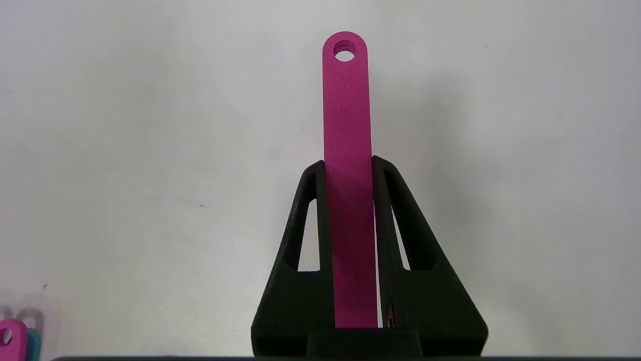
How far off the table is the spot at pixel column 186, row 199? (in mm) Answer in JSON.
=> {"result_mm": 0}
